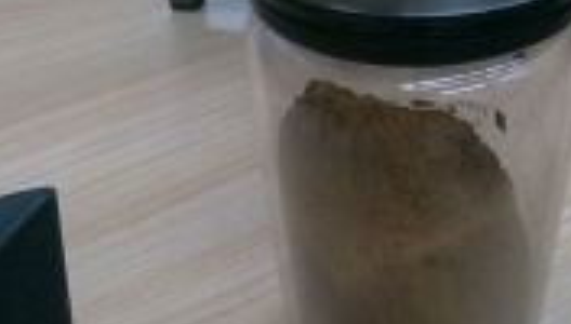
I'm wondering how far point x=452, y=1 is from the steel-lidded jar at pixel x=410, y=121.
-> 0.7in
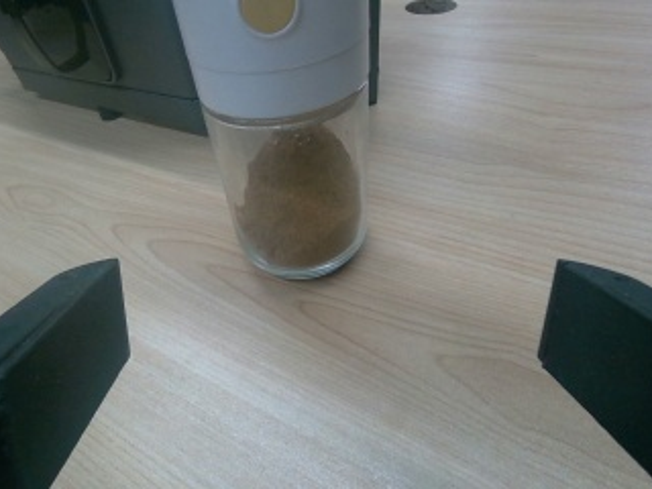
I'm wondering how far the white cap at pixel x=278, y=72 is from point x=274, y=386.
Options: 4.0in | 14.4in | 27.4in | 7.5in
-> 4.0in
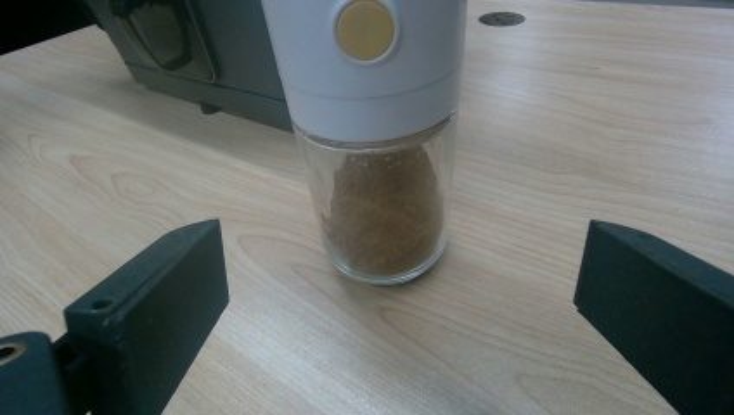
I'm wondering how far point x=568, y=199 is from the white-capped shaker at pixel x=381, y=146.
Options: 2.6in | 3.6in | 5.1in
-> 5.1in
